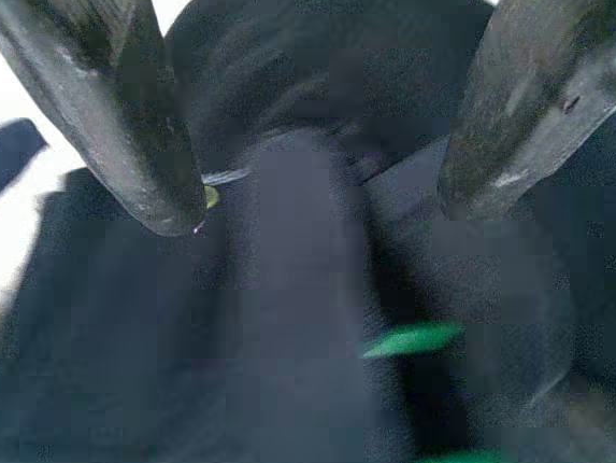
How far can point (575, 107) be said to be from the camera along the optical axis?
0.204ft

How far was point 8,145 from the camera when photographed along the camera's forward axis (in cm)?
84.3

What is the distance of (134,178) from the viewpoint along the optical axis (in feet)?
0.24

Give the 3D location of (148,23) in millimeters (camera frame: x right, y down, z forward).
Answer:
(-24, -32, 66)

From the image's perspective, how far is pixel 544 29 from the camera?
0.06 m

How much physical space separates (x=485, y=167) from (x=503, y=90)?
0.01m

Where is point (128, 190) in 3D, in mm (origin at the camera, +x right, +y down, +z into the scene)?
(-32, -7, 75)

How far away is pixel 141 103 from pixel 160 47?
13mm

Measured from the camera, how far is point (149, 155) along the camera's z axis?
0.07m

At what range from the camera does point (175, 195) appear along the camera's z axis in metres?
0.09

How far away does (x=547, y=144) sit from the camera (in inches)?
2.73

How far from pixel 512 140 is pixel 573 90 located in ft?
0.04

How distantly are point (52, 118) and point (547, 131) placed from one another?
0.07 m

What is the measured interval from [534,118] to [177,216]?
69 millimetres

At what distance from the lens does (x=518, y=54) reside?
6.9 centimetres

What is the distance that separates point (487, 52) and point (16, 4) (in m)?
0.07

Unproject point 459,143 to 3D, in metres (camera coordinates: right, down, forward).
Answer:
(0.032, -0.018, 0.092)

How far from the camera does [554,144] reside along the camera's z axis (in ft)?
0.23
